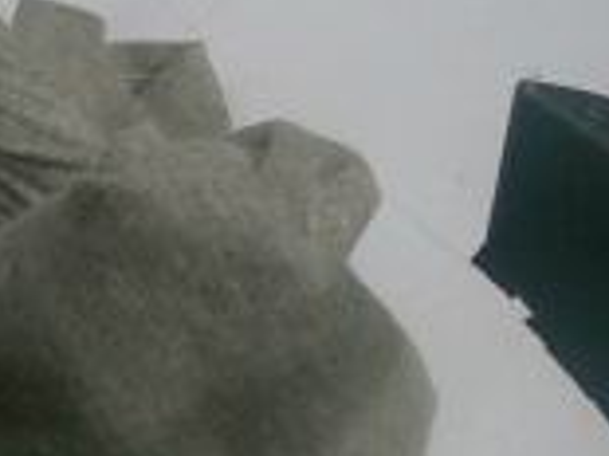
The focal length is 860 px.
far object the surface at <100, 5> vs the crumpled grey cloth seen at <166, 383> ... The surface at <100, 5>
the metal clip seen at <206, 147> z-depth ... No metal clip in this image
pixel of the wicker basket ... No wicker basket visible
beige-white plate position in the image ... Not visible
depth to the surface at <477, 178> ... 32cm
